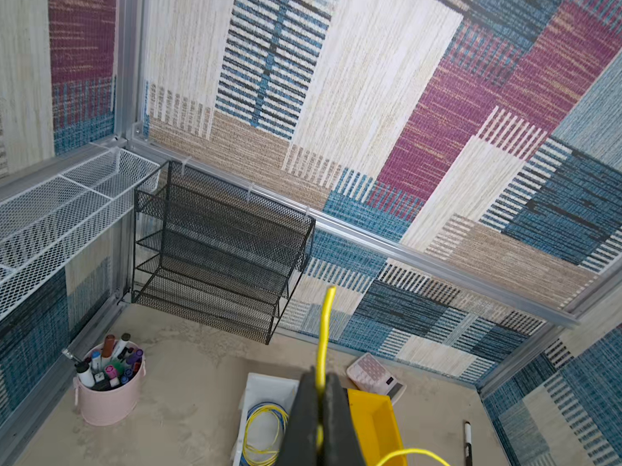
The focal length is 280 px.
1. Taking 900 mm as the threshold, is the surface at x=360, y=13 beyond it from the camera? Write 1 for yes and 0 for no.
0
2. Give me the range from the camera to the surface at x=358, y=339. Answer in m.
0.901 m
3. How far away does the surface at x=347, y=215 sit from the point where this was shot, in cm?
67.4 cm
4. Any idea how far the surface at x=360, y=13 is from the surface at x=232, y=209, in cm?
42.9 cm
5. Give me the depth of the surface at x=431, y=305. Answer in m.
0.823 m
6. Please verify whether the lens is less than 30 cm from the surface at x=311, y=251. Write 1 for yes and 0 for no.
0
